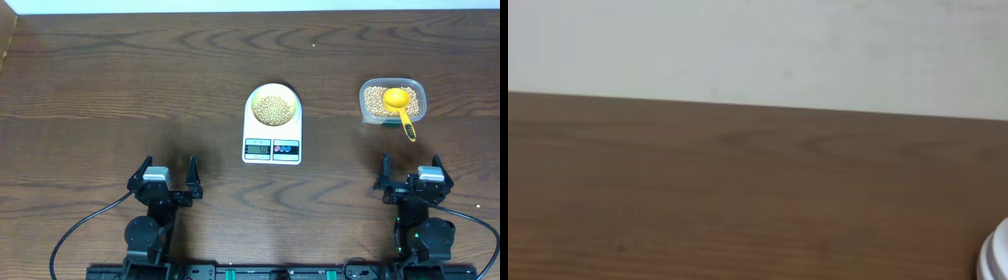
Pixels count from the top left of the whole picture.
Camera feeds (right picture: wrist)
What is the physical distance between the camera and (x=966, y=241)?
0.381 meters

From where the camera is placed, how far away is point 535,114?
0.572m

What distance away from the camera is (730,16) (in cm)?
57.7

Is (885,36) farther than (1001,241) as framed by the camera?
Yes

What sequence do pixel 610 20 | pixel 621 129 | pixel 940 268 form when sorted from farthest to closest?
pixel 610 20
pixel 621 129
pixel 940 268

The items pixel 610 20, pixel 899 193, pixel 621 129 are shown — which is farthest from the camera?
pixel 610 20

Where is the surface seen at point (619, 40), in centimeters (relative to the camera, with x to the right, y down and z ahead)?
(-16.2, -11.6, 59.6)

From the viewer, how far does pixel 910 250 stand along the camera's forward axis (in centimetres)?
36.8

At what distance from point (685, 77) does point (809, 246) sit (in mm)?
318

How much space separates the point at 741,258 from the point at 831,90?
31.4 cm

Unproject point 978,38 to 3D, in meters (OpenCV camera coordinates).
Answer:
(0.270, -0.123, 0.575)

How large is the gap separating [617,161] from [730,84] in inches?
7.45

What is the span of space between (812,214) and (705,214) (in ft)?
0.301

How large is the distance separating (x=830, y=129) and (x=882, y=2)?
158mm

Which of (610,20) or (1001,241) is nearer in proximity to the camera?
(1001,241)

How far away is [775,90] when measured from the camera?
614mm

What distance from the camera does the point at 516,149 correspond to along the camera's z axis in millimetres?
497

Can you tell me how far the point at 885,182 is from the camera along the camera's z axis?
461 millimetres

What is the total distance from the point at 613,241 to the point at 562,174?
0.397ft

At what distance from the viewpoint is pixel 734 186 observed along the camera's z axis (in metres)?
0.448

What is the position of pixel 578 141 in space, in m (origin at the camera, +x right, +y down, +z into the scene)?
(-0.185, 0.004, 0.517)

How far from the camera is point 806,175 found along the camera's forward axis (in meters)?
0.468
